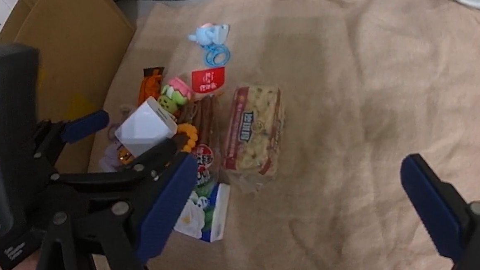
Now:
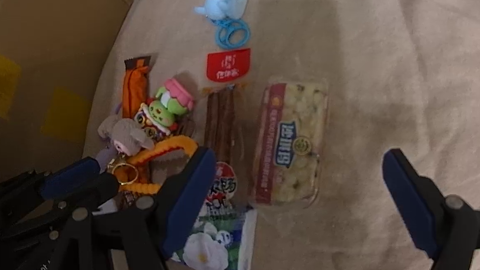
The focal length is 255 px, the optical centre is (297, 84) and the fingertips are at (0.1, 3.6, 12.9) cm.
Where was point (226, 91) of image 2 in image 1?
[207, 98]
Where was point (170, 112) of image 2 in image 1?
[174, 102]
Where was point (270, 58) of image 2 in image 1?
[245, 72]
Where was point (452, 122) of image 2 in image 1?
[385, 116]
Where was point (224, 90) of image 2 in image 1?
[206, 97]
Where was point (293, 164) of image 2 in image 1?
[252, 140]
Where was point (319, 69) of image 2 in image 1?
[281, 79]
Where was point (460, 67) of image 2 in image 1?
[393, 73]
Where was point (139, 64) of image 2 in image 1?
[155, 72]
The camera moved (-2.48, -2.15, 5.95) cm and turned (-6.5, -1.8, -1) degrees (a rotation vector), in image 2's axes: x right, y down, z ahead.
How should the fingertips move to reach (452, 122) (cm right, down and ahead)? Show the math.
Same point in image 1: (385, 116)
Lens distortion: too large to triangulate
Depth ~ 15.2 cm
Right of the camera ~ 10.8 cm
Down from the camera ~ 2.6 cm
Offset = (right, down, depth) - fingertips = (10.8, 2.6, 15.2) - (0.1, 3.6, 12.9) = (10.7, -1.0, 2.3) cm
Would closing now pinch that exact spot? no
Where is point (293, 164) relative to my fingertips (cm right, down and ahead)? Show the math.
Same point in image 1: (252, 140)
Lens distortion: small
With the camera's turn undone = (252, 140) rotated by (6.5, 1.8, 1) degrees = (260, 109)
Disparity in y = 109 - 164 = -55 px
Pixels from centre = 109 - 84 = 25 px
Depth = (focal length * move down - pixels from centre * move ahead) / disparity = (255 * (-2.15) - 25 * 5.95) / (-55) = (-548.25 - 148.75) / (-55) = -697 / (-55) = 12.7 cm
Right of the camera = (x - centre x) * depth / focal length = (293 - 297) * 12.7 / 255 = -0.2 cm
Down from the camera = (y - centre y) * depth / focal length = (164 - 84) * 12.7 / 255 = 4.0 cm
Offset = (right, down, depth) - fingertips = (-0.2, 4.0, 12.7) - (0.1, 3.6, 12.9) = (-0.3, 0.4, -0.2) cm
Would closing now pinch that exact spot? yes
